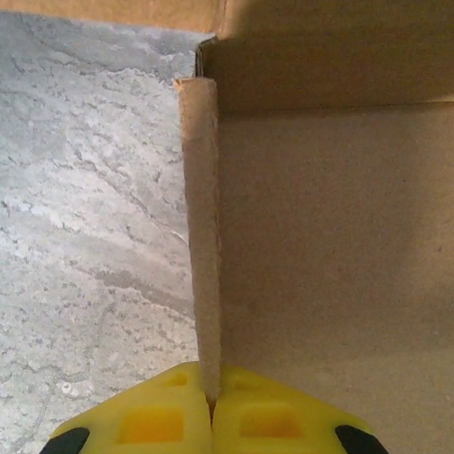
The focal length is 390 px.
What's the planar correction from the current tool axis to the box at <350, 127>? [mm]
right by 41 mm, then up by 52 mm
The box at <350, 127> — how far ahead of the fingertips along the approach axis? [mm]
49 mm
